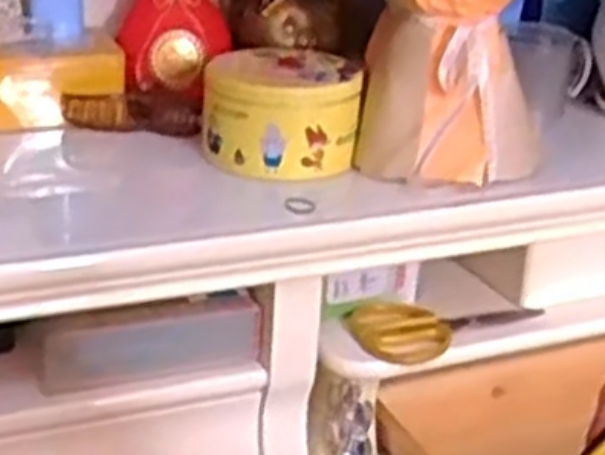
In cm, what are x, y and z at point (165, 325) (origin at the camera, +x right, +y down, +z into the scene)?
(-10.7, 7.7, 84.1)

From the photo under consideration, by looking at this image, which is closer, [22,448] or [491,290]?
[22,448]

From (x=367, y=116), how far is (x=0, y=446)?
42.3cm

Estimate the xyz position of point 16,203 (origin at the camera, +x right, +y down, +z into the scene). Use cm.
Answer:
(-29.1, -2.4, 108.1)

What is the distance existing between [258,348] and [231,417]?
0.065 m

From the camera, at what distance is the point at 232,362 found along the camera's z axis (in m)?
0.876

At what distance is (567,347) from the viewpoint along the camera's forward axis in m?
1.031

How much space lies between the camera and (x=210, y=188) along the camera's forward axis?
0.948 meters

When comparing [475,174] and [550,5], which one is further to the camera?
[550,5]

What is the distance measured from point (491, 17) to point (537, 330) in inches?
11.67

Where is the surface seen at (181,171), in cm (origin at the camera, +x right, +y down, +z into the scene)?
(-10.8, -5.0, 95.2)

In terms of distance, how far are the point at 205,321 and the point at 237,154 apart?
13.9cm

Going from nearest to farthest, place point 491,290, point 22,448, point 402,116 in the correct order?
point 22,448, point 402,116, point 491,290

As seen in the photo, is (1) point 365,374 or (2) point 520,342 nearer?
(1) point 365,374

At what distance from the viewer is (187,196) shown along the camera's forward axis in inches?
38.65

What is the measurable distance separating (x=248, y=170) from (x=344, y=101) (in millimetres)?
97

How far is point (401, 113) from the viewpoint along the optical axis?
3.096 feet

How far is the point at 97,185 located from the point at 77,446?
27.7 centimetres

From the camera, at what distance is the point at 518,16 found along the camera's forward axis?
103.4 centimetres

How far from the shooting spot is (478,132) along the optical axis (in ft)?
2.879

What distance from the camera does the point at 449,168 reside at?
879mm

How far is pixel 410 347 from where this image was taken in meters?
0.936

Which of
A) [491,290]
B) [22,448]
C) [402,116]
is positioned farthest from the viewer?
[491,290]
